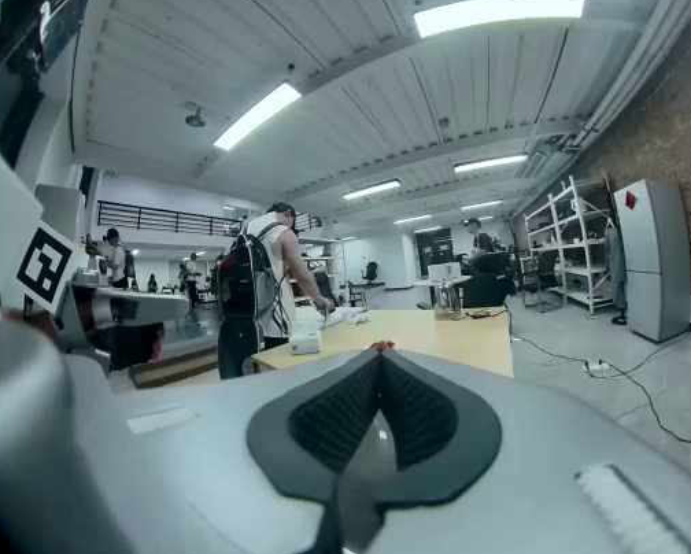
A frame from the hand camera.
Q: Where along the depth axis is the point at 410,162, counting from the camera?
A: approx. 279.3 cm
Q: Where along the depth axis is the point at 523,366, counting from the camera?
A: approx. 147.9 cm
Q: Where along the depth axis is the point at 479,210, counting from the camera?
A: approx. 417.7 cm
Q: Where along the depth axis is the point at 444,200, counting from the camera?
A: approx. 440.7 cm
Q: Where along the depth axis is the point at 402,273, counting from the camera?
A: approx. 487.8 cm
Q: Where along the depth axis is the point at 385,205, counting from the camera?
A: approx. 460.6 cm
